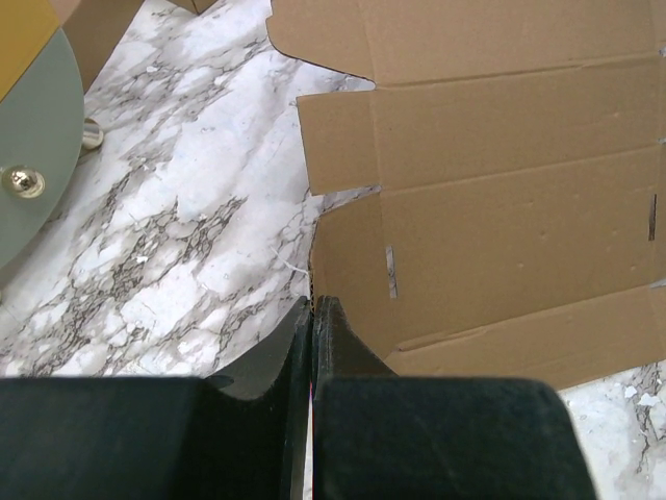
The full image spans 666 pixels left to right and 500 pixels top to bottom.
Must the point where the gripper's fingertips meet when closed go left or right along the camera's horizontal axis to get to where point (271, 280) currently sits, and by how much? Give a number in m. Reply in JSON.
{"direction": "left", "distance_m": 0.041}

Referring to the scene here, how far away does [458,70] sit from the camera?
0.203 meters

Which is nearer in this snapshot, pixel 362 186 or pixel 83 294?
pixel 362 186

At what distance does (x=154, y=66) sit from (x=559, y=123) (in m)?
0.366

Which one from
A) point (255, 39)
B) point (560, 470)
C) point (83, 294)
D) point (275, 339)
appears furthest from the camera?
point (255, 39)

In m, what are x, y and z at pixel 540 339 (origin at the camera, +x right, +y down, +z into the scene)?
(0.125, 0.051, 0.249)

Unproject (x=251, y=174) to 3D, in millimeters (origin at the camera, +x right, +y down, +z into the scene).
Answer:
(-71, -67, 337)

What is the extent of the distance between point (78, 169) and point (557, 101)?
0.366 meters

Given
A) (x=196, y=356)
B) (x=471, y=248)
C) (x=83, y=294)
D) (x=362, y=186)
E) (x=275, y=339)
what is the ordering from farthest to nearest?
(x=83, y=294)
(x=196, y=356)
(x=471, y=248)
(x=362, y=186)
(x=275, y=339)

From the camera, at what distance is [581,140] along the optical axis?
0.744ft

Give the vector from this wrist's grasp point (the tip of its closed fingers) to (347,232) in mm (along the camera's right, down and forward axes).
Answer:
(12, -30, 56)

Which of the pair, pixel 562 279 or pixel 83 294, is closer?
pixel 562 279

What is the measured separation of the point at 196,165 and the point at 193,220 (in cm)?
5.3

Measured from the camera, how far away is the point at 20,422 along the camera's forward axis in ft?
0.102

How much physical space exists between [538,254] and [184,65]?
0.360m

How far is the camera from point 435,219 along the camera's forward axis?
21.7 cm

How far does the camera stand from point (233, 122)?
361 mm

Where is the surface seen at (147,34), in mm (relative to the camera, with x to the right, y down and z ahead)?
(-196, -227, 416)

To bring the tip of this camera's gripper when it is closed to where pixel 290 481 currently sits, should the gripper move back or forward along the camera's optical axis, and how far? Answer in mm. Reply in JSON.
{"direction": "back", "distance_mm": 78}

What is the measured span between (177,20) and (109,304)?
0.309 metres

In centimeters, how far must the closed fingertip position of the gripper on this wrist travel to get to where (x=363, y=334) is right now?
7.5

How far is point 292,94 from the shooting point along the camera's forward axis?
37.1 cm

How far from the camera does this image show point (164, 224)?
0.322 meters

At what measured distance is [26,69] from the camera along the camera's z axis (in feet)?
0.872

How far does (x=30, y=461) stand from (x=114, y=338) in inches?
11.51

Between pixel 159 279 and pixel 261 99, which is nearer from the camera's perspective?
pixel 159 279

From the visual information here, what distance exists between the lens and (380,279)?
0.706 ft
